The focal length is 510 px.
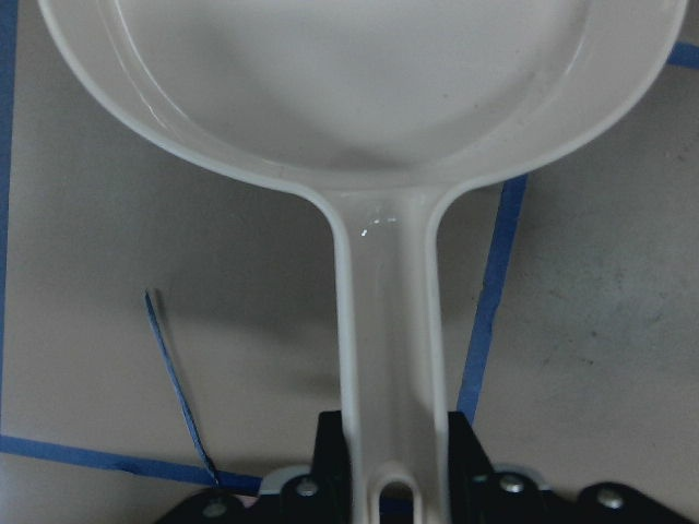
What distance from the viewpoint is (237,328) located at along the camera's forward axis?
9.70 inches

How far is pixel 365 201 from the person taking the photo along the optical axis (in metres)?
0.15

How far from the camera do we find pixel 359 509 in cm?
13.3

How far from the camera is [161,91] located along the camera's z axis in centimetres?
20.6

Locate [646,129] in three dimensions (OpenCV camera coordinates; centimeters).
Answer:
(13.3, -6.1, 22.9)

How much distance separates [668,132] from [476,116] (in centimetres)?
9.1

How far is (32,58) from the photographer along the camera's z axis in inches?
8.91

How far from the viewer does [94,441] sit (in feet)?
0.84

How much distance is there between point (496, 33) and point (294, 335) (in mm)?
164

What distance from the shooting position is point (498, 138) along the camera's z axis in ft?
0.71

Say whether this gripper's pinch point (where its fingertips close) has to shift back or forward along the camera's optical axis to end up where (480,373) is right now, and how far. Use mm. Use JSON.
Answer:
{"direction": "forward", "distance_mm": 89}

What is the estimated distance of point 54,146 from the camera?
0.764 ft

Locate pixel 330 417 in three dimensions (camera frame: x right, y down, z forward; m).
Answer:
(-0.007, 0.047, 0.154)

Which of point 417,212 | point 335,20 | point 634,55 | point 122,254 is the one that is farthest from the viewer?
point 122,254

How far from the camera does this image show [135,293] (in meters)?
0.24

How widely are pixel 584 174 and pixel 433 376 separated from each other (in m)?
0.14

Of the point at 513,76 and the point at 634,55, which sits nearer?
the point at 634,55

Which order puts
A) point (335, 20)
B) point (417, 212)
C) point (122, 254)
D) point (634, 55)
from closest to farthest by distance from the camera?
point (417, 212), point (634, 55), point (335, 20), point (122, 254)

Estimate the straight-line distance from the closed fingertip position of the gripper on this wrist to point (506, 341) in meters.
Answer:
0.11

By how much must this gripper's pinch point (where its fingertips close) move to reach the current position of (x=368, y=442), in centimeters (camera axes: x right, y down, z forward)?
(-0.8, -0.9, -2.2)

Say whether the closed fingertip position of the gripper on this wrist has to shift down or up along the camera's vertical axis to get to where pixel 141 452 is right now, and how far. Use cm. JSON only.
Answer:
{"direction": "down", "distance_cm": 3.9}

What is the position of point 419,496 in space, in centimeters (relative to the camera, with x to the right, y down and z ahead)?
(1.8, 6.3, 13.7)

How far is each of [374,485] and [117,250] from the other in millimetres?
170

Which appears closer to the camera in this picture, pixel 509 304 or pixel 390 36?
pixel 390 36

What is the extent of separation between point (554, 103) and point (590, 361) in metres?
0.12

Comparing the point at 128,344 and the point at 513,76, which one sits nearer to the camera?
the point at 513,76
